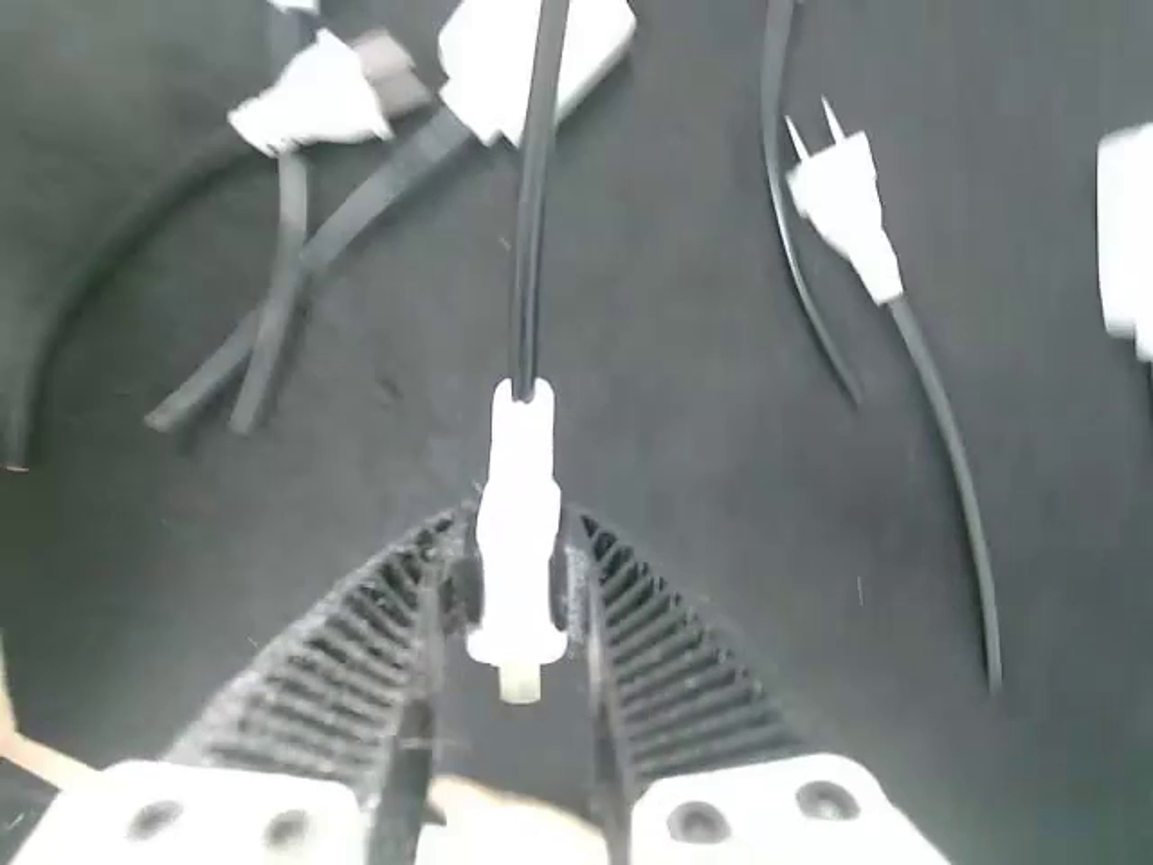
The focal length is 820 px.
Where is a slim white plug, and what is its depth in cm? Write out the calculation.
Location: (519, 473)
Endpoints: (476, 541), (557, 541)
Span in pixels = 557 − 476 = 81 px
Physical span ≈ 1.2 cm
Distance = focal length × physical span ÷ span in pixels = 820 × 1.2 ÷ 81 = 12.1 cm
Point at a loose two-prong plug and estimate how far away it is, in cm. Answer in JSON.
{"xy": [845, 197], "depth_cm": 25.3}
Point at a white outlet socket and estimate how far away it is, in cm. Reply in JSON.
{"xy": [494, 67], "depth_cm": 24.1}
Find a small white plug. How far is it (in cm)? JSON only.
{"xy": [316, 100], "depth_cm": 24.3}
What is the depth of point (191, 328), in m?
0.253
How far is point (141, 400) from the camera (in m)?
0.253
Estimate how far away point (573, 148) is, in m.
0.258
